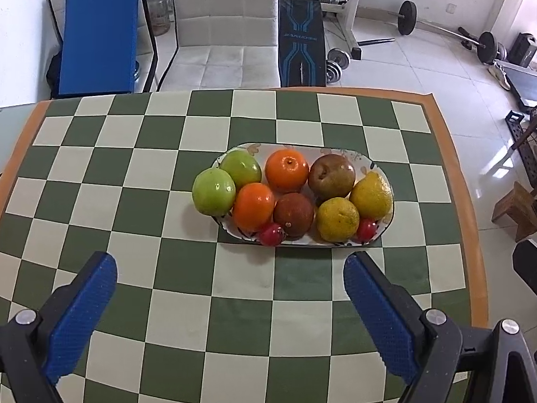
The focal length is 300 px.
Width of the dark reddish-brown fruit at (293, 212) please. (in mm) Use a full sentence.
In reality, the dark reddish-brown fruit at (293, 212) is 50 millimetres wide.
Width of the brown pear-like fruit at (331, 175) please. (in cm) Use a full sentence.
Edge to edge, the brown pear-like fruit at (331, 175) spans 6.2 centimetres.
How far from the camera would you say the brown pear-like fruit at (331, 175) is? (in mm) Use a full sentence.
From the lens, the brown pear-like fruit at (331, 175) is about 380 millimetres away.
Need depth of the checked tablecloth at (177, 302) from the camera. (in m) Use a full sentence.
The depth of the checked tablecloth at (177, 302) is 0.363 metres.
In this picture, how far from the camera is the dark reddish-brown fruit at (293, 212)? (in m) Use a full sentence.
The range from the camera to the dark reddish-brown fruit at (293, 212) is 0.360 metres.
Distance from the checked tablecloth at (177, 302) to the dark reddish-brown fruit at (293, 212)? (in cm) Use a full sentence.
The distance from the dark reddish-brown fruit at (293, 212) to the checked tablecloth at (177, 302) is 19.1 centimetres.
